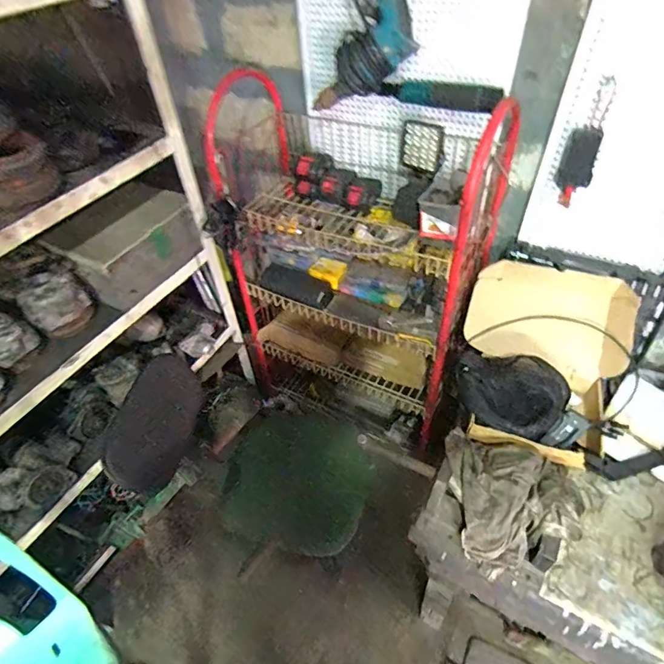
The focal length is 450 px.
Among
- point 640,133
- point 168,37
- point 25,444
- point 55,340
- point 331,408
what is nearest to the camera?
point 640,133

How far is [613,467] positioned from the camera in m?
1.005

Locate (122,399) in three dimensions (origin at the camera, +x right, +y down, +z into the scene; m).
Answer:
(-0.580, 0.187, 1.239)

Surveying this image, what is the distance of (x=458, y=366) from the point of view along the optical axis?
104.5 cm

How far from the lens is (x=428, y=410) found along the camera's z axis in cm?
140.1

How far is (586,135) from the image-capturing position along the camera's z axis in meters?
0.920

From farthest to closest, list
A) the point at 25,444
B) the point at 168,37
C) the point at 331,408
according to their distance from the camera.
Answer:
the point at 331,408, the point at 168,37, the point at 25,444

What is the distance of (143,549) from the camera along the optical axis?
1.419m

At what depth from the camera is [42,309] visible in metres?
0.977

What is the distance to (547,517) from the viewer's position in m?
0.870

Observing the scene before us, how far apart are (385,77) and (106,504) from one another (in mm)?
1389

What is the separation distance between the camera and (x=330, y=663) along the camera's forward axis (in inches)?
48.91

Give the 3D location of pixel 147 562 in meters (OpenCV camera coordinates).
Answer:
(-0.578, 0.722, 1.405)

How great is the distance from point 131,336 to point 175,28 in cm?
85.8

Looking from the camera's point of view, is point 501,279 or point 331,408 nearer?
point 501,279

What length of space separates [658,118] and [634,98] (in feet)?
0.210

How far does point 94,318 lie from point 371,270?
0.736m

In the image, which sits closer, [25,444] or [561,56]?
[561,56]

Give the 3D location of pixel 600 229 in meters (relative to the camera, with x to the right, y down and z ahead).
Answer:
(0.625, -0.239, 1.043)

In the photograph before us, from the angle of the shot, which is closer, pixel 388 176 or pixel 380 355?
pixel 388 176

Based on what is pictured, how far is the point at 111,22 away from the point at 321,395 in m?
1.257

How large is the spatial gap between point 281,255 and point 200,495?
84.5 cm

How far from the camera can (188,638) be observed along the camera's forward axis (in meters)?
1.305
